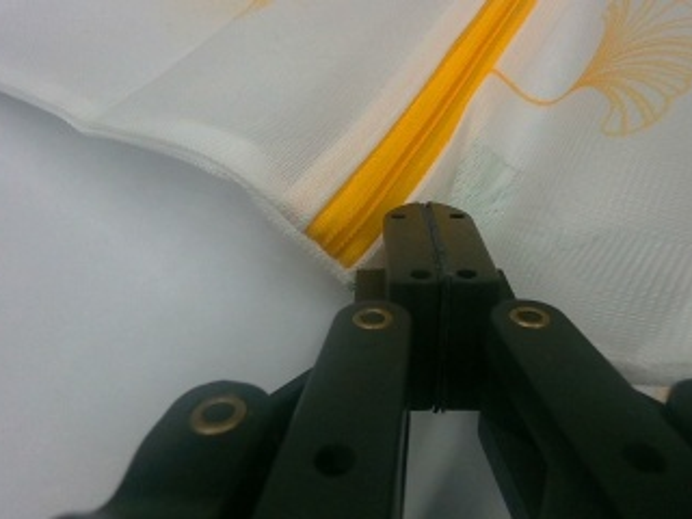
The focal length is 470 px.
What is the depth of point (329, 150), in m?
0.106
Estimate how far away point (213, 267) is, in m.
0.116
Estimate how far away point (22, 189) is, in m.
0.131
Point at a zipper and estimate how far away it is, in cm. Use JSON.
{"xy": [344, 230], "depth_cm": 10.0}
